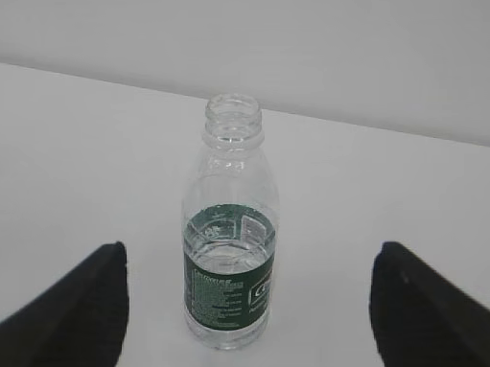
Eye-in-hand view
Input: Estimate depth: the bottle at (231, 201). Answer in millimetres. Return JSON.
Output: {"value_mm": 259}
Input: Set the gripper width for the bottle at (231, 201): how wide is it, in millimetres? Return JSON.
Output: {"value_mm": 57}
